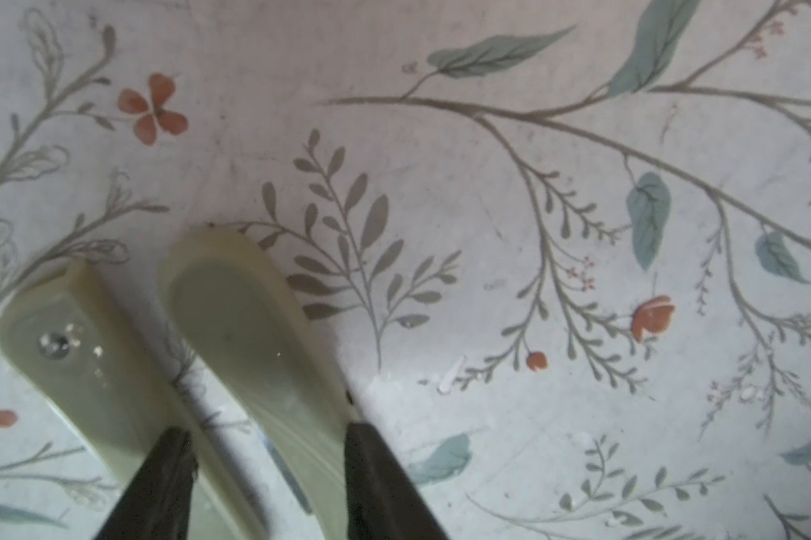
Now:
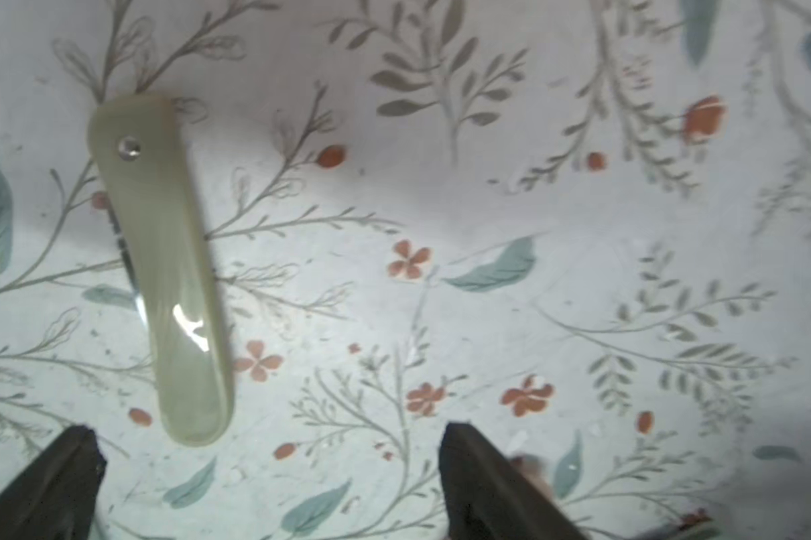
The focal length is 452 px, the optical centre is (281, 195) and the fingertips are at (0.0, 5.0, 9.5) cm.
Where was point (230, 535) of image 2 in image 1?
out of view
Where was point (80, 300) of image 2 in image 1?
out of view
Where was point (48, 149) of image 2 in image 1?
out of view
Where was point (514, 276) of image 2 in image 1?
[447, 473]
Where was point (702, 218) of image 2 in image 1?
[649, 411]
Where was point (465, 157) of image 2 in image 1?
[392, 358]
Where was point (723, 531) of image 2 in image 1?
out of view
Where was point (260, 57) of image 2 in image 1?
[147, 260]
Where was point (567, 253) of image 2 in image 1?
[506, 448]
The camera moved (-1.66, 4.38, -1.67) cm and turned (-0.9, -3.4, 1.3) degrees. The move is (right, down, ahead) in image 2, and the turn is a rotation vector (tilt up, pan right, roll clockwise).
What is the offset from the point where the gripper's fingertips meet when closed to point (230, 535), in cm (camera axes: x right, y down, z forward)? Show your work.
Same point in image 1: out of view, so can't triangulate
Depth by eye ≈ 16.3 cm
Right of the camera ≈ -1.8 cm
Down from the camera ≈ 11.5 cm
From the fingertips = (right, down, depth) - fingertips = (-1.8, 11.5, 16.3) - (0.0, 5.0, 9.5) = (-1.8, 6.5, 6.8) cm
Between the fingers? no
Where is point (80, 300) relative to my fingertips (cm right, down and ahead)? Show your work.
Same point in image 1: out of view, so can't triangulate
Depth by eye ≈ 13.1 cm
Right of the camera = (x - centre x) · depth / focal length = (80 - 281) · 13.1 / 452 = -5.8 cm
Down from the camera = (y - centre y) · depth / focal length = (300 - 195) · 13.1 / 452 = 3.0 cm
From the fingertips = (right, down, depth) - fingertips = (-5.8, 3.0, 13.1) - (0.0, 5.0, 9.5) = (-5.8, -2.0, 3.6) cm
Between the fingers? no
